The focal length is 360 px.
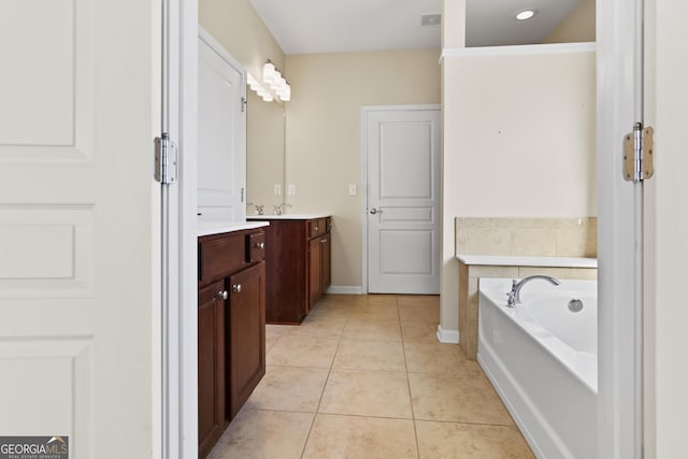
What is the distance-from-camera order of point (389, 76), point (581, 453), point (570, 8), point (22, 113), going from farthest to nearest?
1. point (389, 76)
2. point (570, 8)
3. point (581, 453)
4. point (22, 113)

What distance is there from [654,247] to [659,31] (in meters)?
0.32

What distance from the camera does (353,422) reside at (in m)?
1.56

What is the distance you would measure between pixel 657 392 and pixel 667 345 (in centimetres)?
8

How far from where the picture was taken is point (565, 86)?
8.21ft

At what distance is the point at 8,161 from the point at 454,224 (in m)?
2.39

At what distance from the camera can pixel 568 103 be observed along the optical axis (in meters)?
2.51

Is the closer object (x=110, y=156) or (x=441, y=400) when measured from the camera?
(x=110, y=156)

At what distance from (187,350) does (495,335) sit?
5.58 feet

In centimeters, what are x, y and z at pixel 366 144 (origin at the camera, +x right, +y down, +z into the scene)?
(24, -94, 399)

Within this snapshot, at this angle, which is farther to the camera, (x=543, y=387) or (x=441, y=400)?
(x=441, y=400)

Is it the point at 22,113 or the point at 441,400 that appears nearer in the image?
the point at 22,113

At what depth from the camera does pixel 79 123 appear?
0.63 meters

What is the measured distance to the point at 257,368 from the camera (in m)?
1.66

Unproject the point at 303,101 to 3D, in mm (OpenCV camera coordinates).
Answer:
(-451, -1430, 4035)

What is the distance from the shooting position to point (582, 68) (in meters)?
2.48

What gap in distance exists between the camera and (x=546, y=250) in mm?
2537

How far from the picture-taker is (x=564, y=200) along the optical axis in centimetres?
256

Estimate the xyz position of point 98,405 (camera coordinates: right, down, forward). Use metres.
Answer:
(-0.44, 0.31, 0.64)

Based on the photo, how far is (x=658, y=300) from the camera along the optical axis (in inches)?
21.0

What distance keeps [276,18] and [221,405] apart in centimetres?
322

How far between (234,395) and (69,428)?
0.81m

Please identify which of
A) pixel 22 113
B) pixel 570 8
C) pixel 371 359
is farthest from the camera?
pixel 570 8
